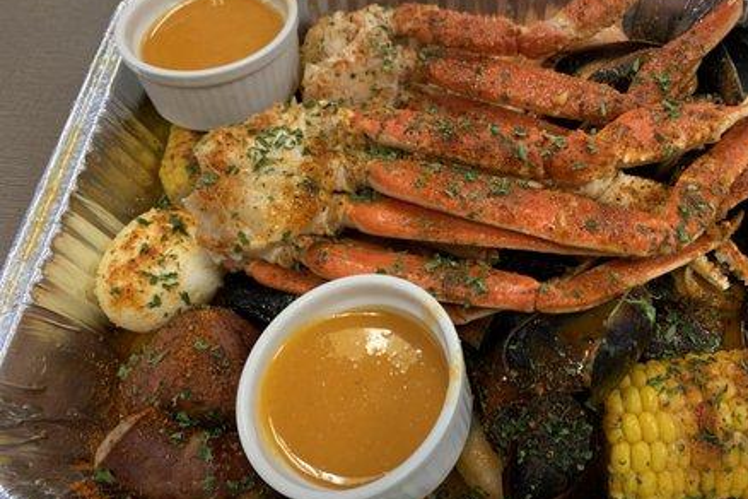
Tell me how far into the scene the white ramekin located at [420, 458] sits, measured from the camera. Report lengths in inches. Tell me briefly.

Depth: 12.8 in.

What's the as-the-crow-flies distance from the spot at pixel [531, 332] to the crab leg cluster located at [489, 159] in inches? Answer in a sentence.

The distance is about 2.7 in.

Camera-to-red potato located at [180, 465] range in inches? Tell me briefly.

Close to 13.8 in.

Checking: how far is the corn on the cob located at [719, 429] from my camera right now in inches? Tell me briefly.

Around 13.7 in.

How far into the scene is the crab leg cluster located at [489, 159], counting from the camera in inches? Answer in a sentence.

The camera is 15.6 in from the crab leg cluster located at [489, 159].

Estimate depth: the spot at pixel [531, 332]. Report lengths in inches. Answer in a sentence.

It's about 14.8 in away.

